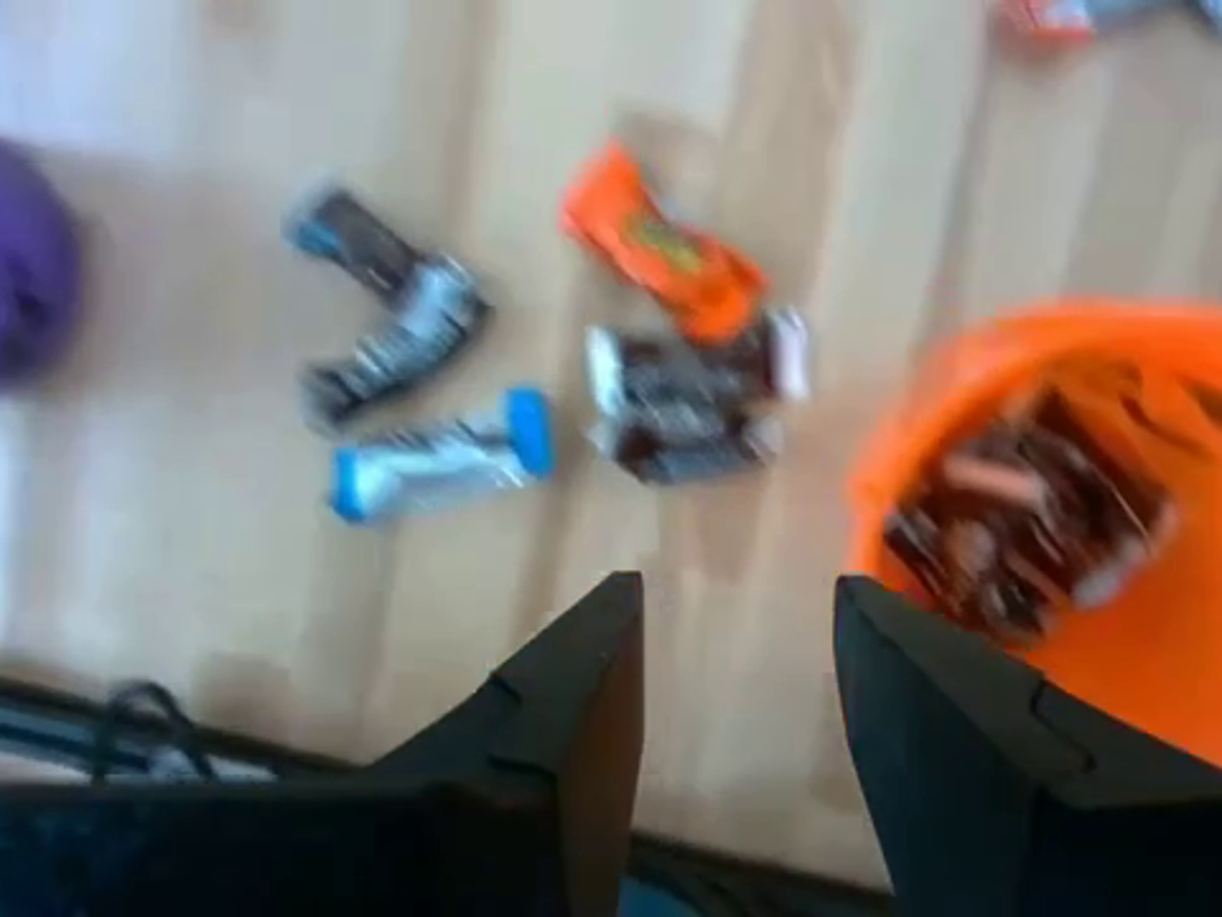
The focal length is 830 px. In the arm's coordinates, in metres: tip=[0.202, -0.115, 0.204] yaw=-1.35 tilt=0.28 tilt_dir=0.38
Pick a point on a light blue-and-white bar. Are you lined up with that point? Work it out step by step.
Light blue-and-white bar: pixel (439, 464)
Going straight down, the gripper lands at: (720, 477)
Error right in the image ≈ -0.104 m
Error up in the image ≈ 0.006 m
Image right, in the arm's axes = (cos(yaw), sin(yaw)) = (cos(-1.35), sin(-1.35)) = (0.219, -0.976)
Image up, in the arm's axes = (-sin(yaw), cos(yaw)) = (0.976, 0.219)
Move = error right × image right + error up × image up = -0.104 × (0.219, -0.976) + 0.006 × (0.976, 0.219) = (-0.017, 0.103) m
Target = tip + move = (0.202, -0.115) + (-0.017, 0.103) = (0.185, -0.012) m
Distance to move = √((-0.017)² + 0.103²) = 0.104 m
Lined up (within 0.02 m)? 0.104 ≥ 0.02, so no
